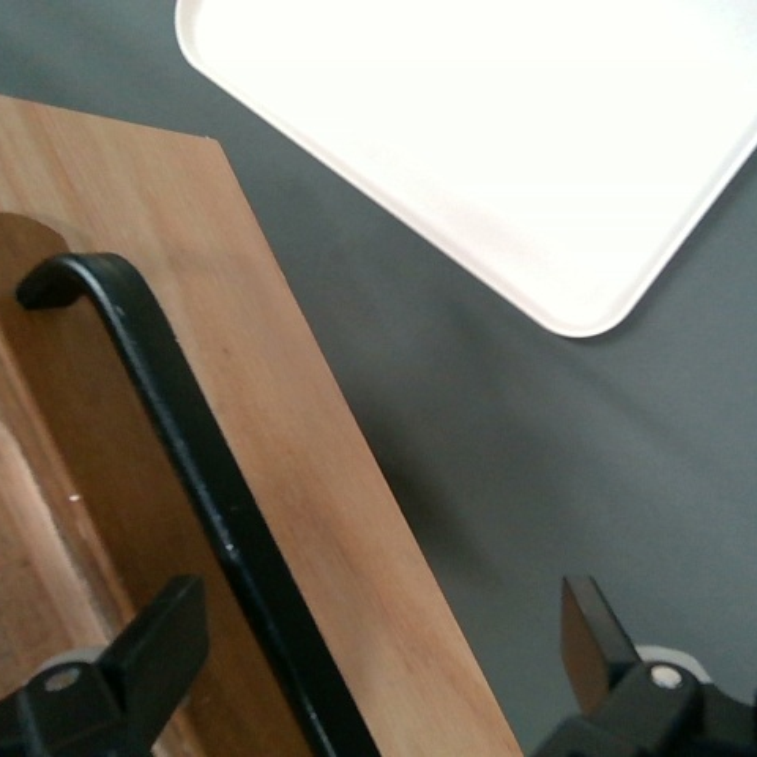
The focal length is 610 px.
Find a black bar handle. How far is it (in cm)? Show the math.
Location: (202, 472)
Endpoints: (58, 254), (365, 723)
Apparent size = sqrt((365 - 58)^2 + (723 - 254)^2) = 561 px
True size: about 14.4 cm
Distance from the camera = focal length * true size / apparent size = 610 * 14.4 / 561 = 15.7 cm
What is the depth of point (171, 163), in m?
0.248
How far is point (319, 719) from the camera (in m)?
0.140
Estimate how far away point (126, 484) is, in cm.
16.8
